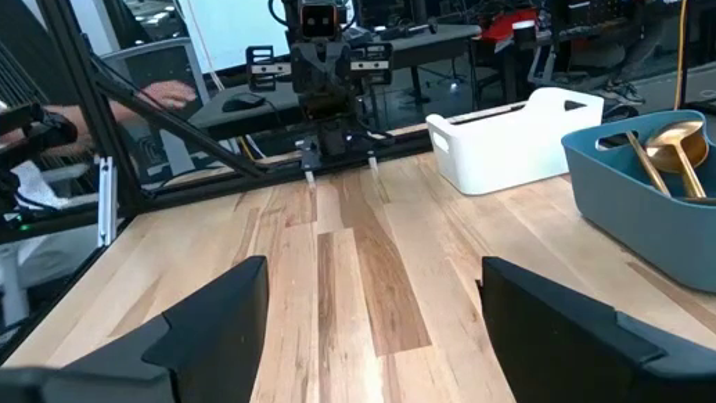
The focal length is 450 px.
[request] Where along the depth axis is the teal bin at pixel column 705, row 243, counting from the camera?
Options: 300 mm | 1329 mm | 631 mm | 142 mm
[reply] 300 mm
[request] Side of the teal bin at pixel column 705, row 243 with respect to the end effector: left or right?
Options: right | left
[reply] right
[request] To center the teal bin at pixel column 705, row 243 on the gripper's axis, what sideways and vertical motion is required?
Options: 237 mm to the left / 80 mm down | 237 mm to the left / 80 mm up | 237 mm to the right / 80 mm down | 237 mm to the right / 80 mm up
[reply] 237 mm to the right / 80 mm down
